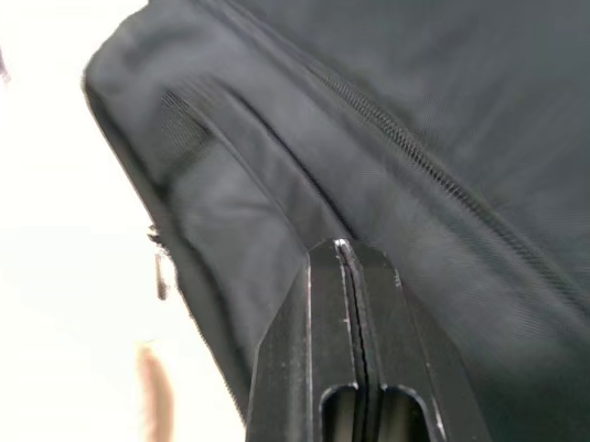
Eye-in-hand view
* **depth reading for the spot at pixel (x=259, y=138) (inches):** 7.2
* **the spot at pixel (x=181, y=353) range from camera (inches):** 6.9
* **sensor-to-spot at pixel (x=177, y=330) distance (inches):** 7.0
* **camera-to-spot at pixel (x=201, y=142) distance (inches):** 8.0
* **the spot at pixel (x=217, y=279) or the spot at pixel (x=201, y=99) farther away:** spot at pixel (x=201, y=99)
